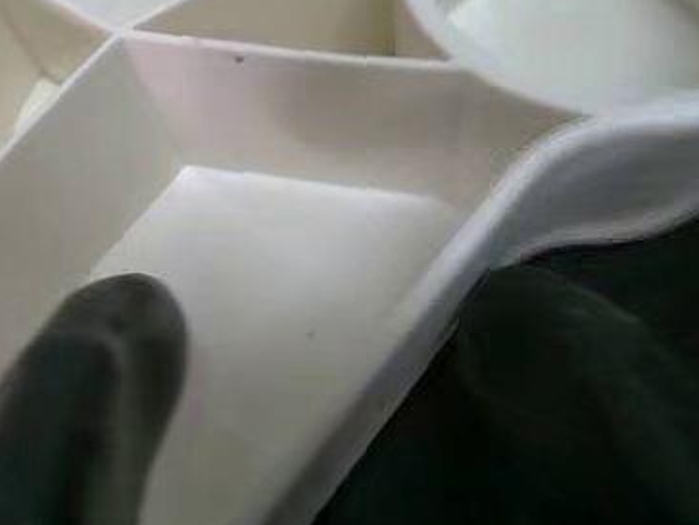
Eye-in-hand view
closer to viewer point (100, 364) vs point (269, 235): point (100, 364)
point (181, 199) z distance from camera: 126mm
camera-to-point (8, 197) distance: 103mm
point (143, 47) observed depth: 114mm
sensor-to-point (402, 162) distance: 116mm
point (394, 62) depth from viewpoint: 103mm
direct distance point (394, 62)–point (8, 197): 55mm
